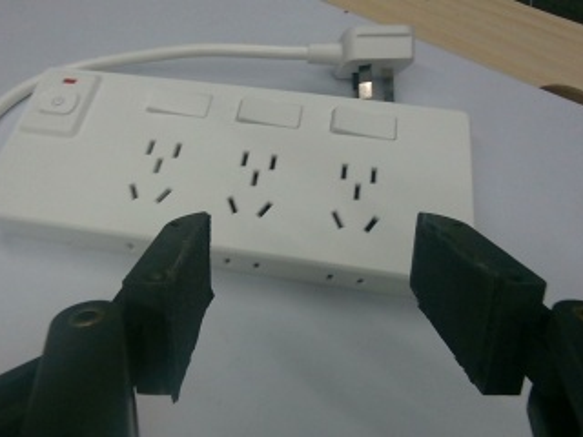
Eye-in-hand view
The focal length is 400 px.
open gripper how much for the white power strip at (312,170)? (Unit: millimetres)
88 millimetres
